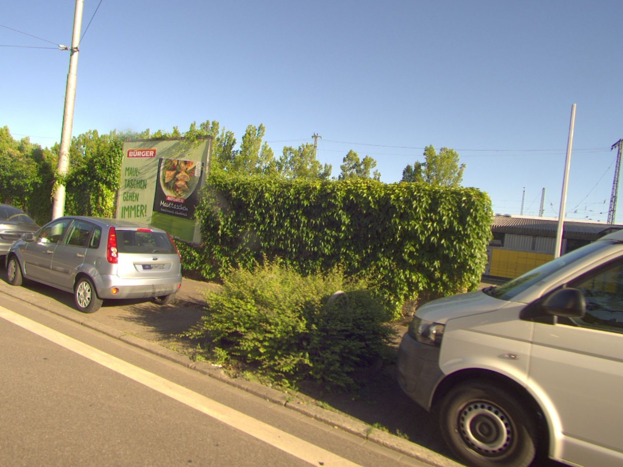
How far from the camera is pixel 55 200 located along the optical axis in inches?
478

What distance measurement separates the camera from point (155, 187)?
1065cm

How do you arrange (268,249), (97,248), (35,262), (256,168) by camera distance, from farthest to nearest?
(256,168) → (268,249) → (35,262) → (97,248)

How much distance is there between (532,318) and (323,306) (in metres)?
2.34

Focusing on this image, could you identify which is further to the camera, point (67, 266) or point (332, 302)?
point (67, 266)

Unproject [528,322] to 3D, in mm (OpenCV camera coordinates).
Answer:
(1600, 631, 2900)

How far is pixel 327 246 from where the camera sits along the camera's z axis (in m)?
7.77

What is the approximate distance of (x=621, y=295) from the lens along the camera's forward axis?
2.69 m

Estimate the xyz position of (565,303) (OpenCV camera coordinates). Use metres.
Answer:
(1.69, 0.45, 2.63)

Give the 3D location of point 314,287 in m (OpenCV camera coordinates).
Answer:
(0.03, 0.73, 5.36)

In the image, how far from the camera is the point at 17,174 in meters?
13.8

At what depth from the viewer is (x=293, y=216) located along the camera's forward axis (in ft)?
26.8

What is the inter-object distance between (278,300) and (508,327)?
9.11ft

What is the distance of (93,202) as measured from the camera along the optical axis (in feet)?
38.2

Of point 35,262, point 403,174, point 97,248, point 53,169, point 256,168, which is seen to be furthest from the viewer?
point 256,168

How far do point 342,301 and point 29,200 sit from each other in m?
14.3

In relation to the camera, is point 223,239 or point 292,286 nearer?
point 292,286

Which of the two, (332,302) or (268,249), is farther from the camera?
(268,249)

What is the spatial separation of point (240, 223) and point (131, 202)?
14.3ft

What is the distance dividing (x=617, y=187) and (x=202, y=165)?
7894cm

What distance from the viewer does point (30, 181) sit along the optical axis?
13.4 m

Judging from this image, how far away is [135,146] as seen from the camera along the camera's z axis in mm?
11109

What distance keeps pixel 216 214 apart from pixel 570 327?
7.67m
